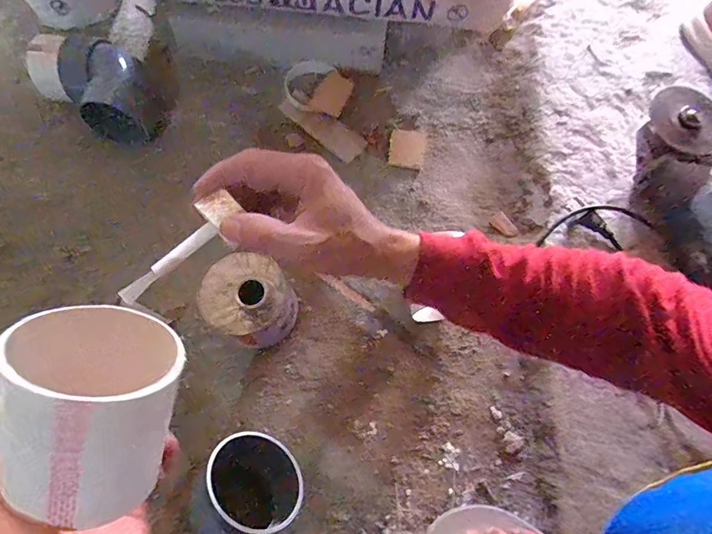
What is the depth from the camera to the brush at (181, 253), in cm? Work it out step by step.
Opposite edges: (120, 305), (231, 195)
True size parallel to the image plane ≈ 10.9 cm
Size in pixels = √((231 - 120)² + (305 - 195)²) = 156 px
Focal length ≈ 440 px
Depth = focal length · true size / size in pixels = 440 · 10.9 / 156 = 30.7 cm
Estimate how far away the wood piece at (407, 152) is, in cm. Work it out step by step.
Opposite edges: (407, 130), (407, 169)
True size parallel to the image plane ≈ 5.8 cm
Size in pixels = 169 - 130 = 39 px
Depth = focal length · true size / size in pixels = 440 · 5.8 / 39 = 65.4 cm
